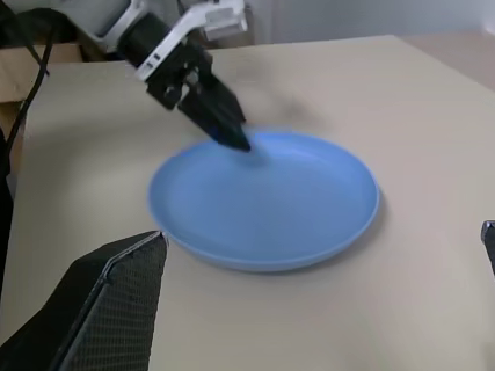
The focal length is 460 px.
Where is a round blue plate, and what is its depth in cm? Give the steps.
Location: (277, 206)
Endpoints: (148, 201), (378, 201)
Apparent span = 378 - 148 = 230 px
Physical span: about 17.8 cm
Distance = focal length * physical span / apparent span = 460 * 17.8 / 230 = 35.6 cm
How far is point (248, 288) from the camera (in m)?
0.30
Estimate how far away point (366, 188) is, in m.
0.38
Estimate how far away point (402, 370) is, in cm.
26.1
